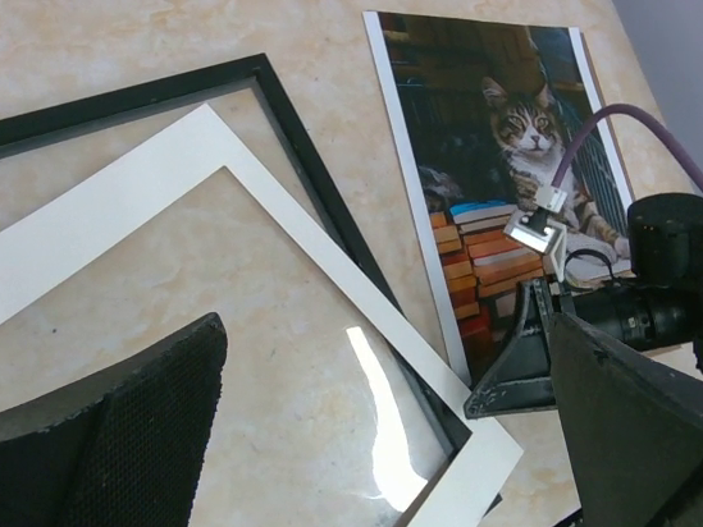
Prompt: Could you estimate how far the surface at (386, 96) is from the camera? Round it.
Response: 54 centimetres.

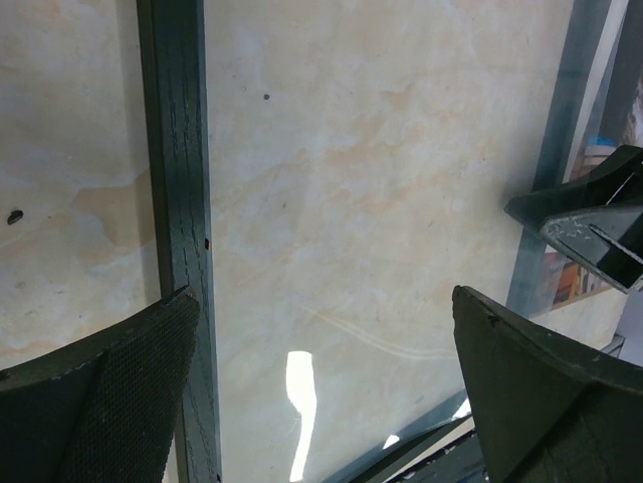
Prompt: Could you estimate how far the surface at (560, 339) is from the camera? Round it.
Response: 10 centimetres.

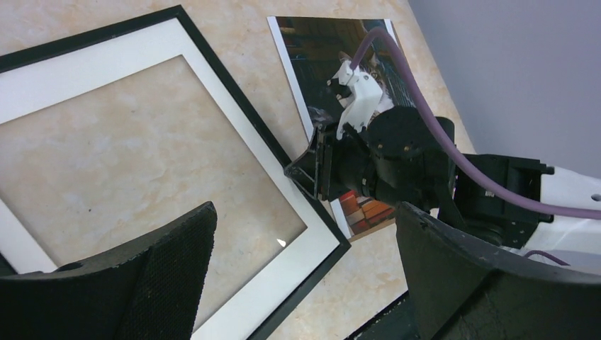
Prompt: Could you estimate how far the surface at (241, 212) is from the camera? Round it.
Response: 42 centimetres.

